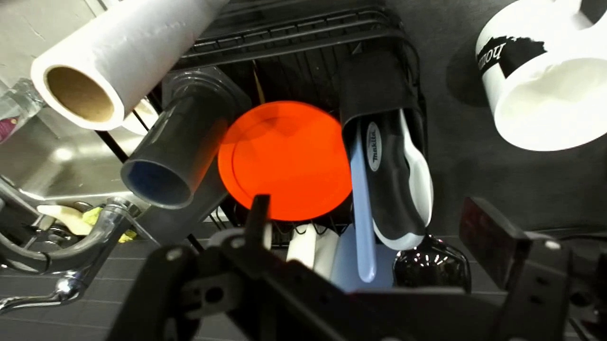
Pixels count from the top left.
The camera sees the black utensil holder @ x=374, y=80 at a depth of 253 millimeters.
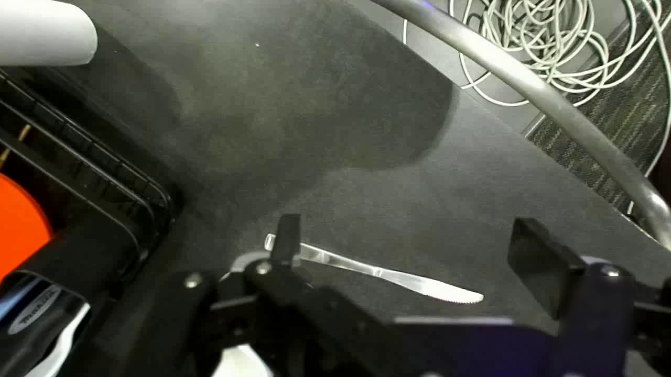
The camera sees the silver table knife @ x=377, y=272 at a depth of 380 millimeters.
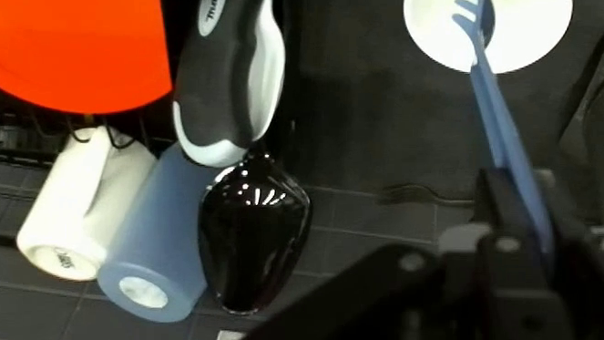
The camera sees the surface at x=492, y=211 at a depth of 143 millimeters.
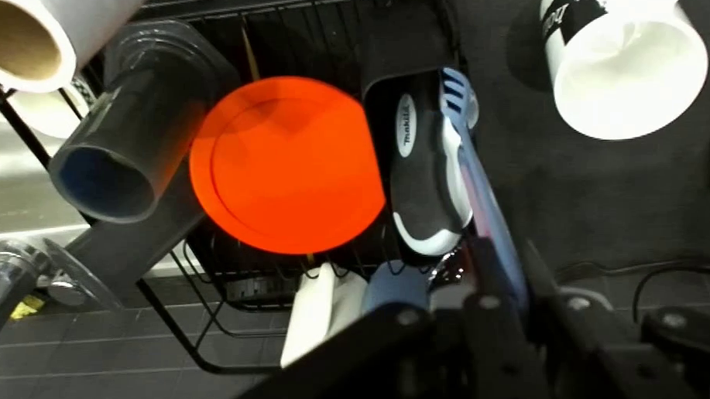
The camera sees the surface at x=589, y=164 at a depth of 506 millimeters.
